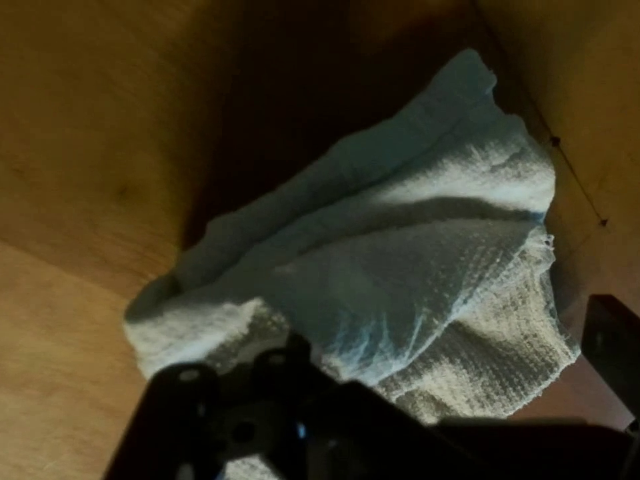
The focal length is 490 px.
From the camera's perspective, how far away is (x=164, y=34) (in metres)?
0.138

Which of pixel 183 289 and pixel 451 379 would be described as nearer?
pixel 183 289

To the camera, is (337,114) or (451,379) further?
(451,379)

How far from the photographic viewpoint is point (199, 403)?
10.1 centimetres

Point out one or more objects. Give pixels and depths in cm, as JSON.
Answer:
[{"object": "pale cloth", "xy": [401, 266], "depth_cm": 16.3}]

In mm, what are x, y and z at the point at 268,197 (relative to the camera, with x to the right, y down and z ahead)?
(-15, -13, 148)

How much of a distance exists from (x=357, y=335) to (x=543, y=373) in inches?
5.83

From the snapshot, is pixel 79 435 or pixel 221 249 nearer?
pixel 221 249

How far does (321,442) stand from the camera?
9.3 cm

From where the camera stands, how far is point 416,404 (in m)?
0.241

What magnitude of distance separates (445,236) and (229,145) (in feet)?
0.262

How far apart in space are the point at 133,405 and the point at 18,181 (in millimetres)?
97

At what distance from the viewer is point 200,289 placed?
0.456 ft

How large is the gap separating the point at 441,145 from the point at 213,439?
10.6 cm

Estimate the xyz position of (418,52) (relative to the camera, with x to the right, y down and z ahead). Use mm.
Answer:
(33, -64, 164)

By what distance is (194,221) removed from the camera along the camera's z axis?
16.7 centimetres

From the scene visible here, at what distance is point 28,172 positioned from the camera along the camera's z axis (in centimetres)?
14.4

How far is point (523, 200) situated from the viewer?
0.579 feet
